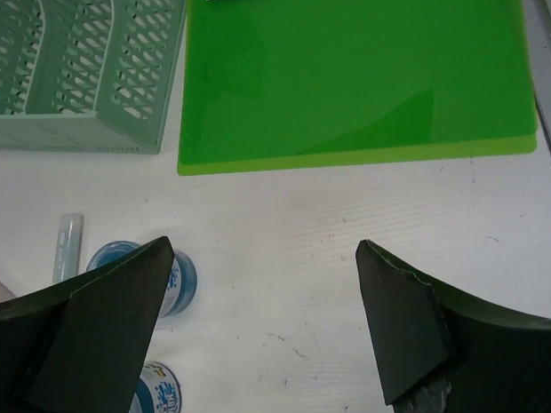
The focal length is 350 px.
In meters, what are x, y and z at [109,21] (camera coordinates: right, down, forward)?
(-0.198, -0.221, 0.415)

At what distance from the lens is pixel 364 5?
32.9cm

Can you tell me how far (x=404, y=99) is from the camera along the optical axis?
0.984ft

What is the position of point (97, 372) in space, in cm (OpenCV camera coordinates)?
(-4.6, 4.3, 8.9)

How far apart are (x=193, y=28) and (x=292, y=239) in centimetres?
26.3

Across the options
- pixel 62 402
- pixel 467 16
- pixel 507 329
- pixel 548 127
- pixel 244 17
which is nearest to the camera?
pixel 507 329

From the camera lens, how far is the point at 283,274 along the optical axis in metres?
0.301

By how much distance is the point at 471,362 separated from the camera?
0.063 m

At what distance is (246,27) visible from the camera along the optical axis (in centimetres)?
36.5

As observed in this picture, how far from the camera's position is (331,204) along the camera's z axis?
11.83 inches

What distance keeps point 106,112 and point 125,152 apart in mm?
82

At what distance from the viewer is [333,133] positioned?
31.3cm

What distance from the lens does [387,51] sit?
12.32 inches

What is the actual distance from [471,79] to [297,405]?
0.993 ft

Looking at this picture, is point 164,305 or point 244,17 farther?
point 244,17

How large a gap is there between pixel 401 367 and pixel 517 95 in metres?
0.271

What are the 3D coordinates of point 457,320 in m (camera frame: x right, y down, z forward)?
(0.037, 0.023, 0.069)

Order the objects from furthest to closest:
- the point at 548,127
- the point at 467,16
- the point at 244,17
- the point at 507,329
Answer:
the point at 244,17
the point at 467,16
the point at 548,127
the point at 507,329

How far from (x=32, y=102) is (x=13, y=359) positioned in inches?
13.27

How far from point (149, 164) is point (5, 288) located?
220 mm

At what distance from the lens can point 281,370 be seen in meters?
0.285

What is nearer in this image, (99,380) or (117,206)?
(99,380)
